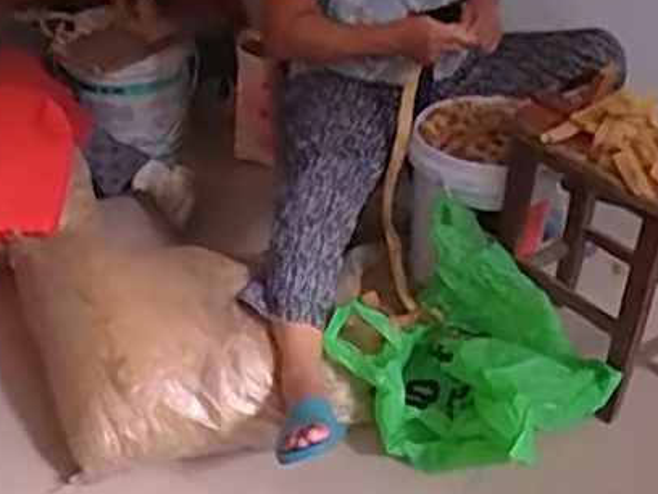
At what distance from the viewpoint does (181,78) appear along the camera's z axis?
227.9 centimetres

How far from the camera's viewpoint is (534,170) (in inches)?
62.91

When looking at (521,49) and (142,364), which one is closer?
(142,364)

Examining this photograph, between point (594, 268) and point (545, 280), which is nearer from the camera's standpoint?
point (545, 280)

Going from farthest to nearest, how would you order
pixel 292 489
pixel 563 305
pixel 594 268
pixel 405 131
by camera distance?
pixel 594 268 → pixel 405 131 → pixel 563 305 → pixel 292 489

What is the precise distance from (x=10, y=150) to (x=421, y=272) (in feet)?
2.795

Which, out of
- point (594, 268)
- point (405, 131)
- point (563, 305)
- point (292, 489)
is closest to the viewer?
point (292, 489)

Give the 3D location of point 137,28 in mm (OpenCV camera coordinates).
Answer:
(-440, -503, 2207)

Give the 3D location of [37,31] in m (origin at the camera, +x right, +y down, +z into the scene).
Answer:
(-0.675, -0.498, 2.218)

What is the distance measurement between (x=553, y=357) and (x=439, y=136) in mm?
484

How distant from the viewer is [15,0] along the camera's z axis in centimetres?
214.9

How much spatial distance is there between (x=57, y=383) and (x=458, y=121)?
0.877 metres

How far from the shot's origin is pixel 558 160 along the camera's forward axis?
153.7cm

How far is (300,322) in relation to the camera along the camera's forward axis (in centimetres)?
148.6

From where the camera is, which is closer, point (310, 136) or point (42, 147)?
point (310, 136)

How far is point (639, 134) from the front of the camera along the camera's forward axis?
1.463m

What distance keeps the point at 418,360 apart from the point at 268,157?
0.802 m

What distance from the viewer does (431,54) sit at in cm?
171.1

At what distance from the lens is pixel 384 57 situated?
1821 millimetres

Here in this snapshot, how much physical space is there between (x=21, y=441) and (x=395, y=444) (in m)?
0.607

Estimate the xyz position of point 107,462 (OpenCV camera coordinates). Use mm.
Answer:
(-331, 321, 1402)

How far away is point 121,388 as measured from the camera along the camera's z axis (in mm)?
1436

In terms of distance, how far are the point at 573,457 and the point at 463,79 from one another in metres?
0.872
